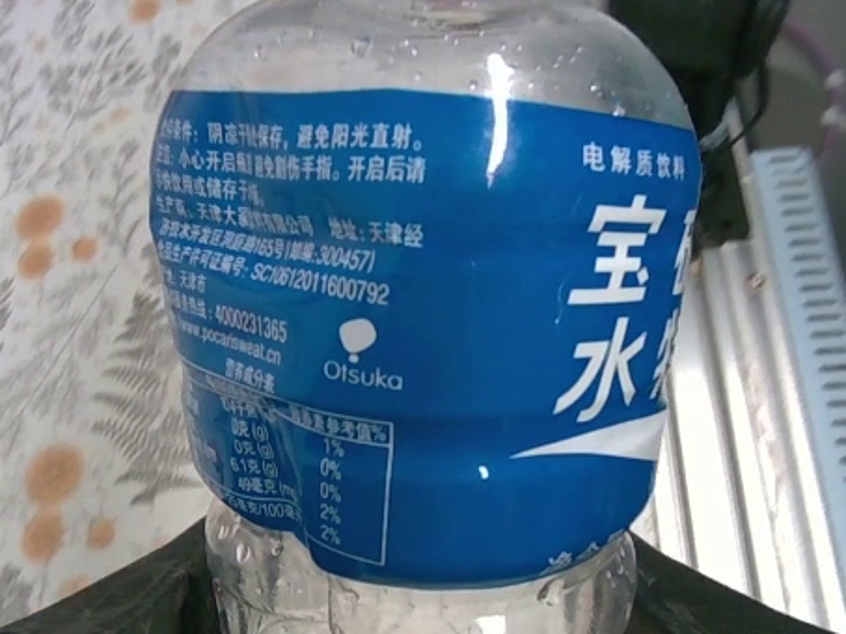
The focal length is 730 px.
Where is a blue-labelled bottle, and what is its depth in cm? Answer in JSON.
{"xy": [427, 172], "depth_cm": 6.1}
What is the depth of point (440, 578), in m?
0.073
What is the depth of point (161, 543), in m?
0.442
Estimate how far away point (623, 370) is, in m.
0.072
